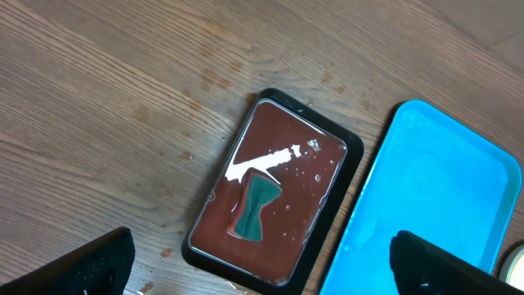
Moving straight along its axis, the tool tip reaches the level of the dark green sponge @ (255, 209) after 25 centimeters.
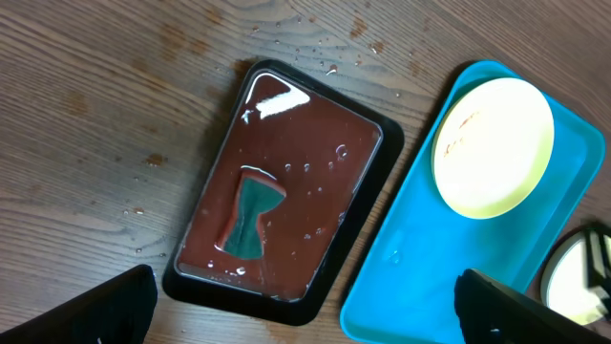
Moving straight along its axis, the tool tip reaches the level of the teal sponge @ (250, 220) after 23 centimeters.
